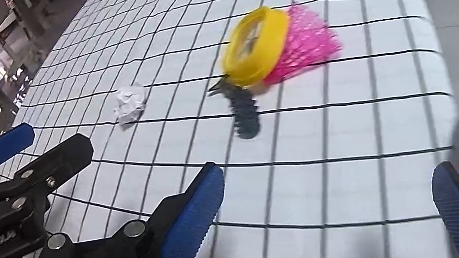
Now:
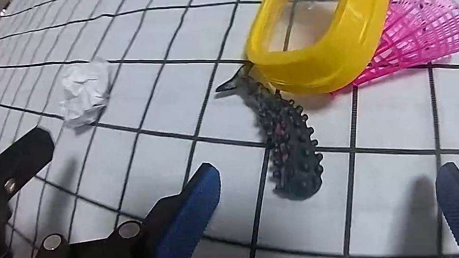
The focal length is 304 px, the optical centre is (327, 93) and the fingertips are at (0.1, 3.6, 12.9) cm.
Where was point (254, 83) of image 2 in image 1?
[230, 86]
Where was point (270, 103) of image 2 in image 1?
[235, 92]
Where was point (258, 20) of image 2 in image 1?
[228, 52]
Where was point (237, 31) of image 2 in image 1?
[220, 60]
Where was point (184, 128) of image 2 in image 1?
[191, 113]
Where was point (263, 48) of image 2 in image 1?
[230, 65]
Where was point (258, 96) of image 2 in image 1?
[232, 91]
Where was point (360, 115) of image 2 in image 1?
[284, 93]
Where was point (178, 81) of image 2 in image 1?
[187, 91]
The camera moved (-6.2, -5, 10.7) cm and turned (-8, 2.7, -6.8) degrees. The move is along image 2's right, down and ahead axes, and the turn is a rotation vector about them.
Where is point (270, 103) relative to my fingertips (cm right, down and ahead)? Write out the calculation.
Match in image 1: (235, 92)
Lens distortion: small
With the camera's turn undone = (235, 92) rotated by (8, -2.7, 6.8) degrees = (221, 37)
Shift in y = 37 − 103 = -66 px
Pixels from centre = 37 − 93 = -56 px
Depth = (focal length × move down − pixels from centre × move ahead) / shift = (304 × (-5) − (-56) × 10.7) / (-66) = (-1520 − (-599.2)) / (-66) = -920.8 / (-66) = 14.0 cm
Right of the camera = (x − centre x) × depth / focal length = (270 − 327) × 14.0 / 304 = -2.6 cm
Down from the camera = (y − centre y) × depth / focal length = (103 − 93) × 14.0 / 304 = 0.5 cm
Offset = (right, down, depth) − fingertips = (-2.6, 0.5, 14.0) − (0.1, 3.6, 12.9) = (-2.7, -3.1, 1.1) cm
Is that point where the fingertips would close? no
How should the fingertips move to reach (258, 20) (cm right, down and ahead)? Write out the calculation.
Match in image 1: (228, 52)
Lens distortion: too large to triangulate
Estimated depth ≈ 14.8 cm
Right of the camera ≈ -3.5 cm
Down from the camera ≈ -3.7 cm
Offset = (right, down, depth) − fingertips = (-3.5, -3.7, 14.8) − (0.1, 3.6, 12.9) = (-3.6, -7.3, 1.9) cm
Is that point where the fingertips would close? no
